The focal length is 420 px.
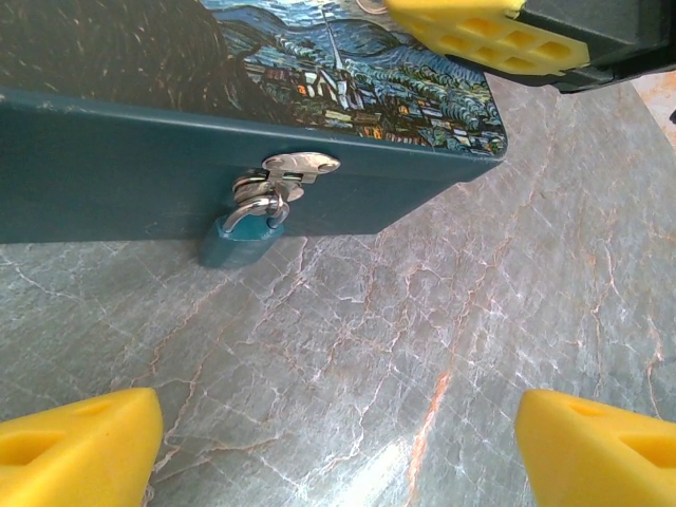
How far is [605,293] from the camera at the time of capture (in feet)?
1.00

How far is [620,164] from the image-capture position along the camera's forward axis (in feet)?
1.34

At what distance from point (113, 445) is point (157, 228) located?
0.08 metres

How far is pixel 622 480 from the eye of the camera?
61 millimetres

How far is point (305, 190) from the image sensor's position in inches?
5.32

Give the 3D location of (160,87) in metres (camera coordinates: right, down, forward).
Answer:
(-0.036, -0.034, 0.085)

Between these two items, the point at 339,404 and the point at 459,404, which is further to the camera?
the point at 459,404

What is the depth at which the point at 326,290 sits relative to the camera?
0.589 feet

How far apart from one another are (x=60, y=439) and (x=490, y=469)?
0.19m

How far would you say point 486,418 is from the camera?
0.664ft

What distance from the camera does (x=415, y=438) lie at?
178mm

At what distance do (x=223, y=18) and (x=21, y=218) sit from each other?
0.08 metres

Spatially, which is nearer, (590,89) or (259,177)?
(259,177)

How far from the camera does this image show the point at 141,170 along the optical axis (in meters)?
0.10

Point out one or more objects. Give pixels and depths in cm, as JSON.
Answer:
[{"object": "padlock", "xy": [240, 240], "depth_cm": 13.5}, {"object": "painted tin", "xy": [127, 158], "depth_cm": 9.4}, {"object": "tabletop", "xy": [385, 465], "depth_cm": 16.6}]

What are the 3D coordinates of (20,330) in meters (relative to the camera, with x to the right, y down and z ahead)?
(-0.091, 0.022, 0.120)

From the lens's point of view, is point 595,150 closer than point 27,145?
No

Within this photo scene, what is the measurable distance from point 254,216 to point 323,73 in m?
0.05
